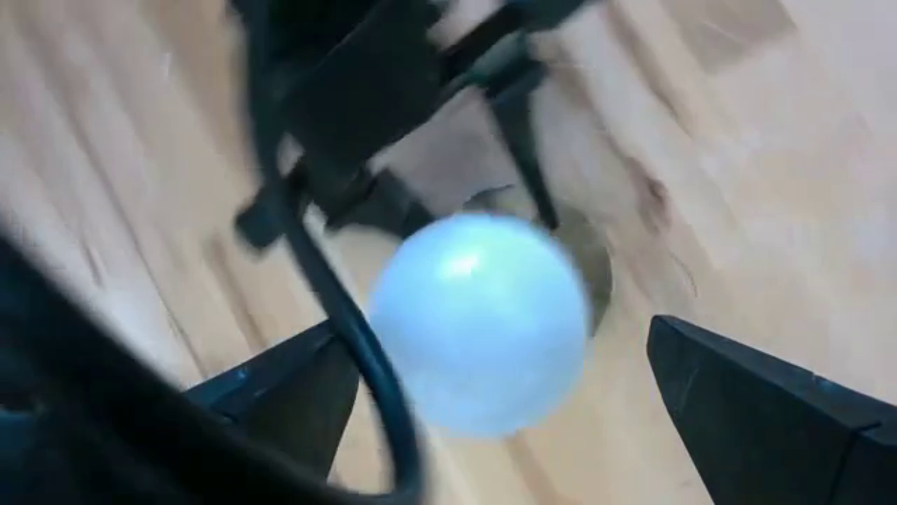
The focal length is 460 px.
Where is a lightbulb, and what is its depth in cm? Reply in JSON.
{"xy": [481, 307], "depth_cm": 10.8}
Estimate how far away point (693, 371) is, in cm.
8.7
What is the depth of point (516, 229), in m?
0.113
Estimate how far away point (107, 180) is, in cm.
31.6
